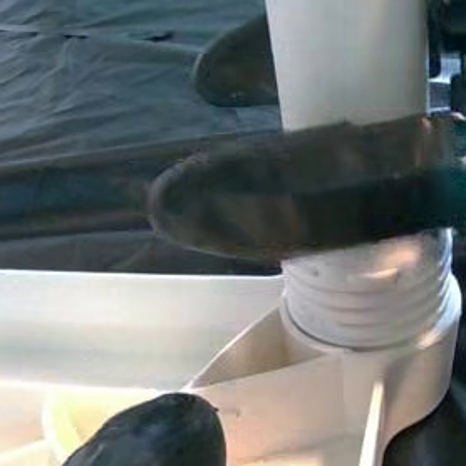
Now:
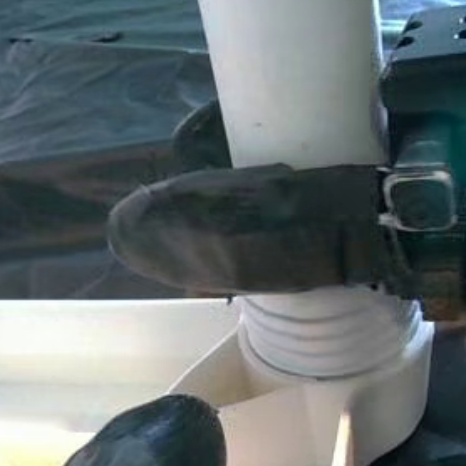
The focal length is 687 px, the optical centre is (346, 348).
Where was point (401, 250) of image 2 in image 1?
moved
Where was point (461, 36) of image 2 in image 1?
moved
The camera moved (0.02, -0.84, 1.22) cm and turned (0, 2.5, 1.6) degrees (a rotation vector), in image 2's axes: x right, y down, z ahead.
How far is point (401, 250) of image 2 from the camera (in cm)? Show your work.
In image 1: it moved, so can't triangulate
Estimated depth: about 13.3 cm
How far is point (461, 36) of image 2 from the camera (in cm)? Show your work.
In image 1: it moved, so can't triangulate
Estimated depth: about 12.7 cm
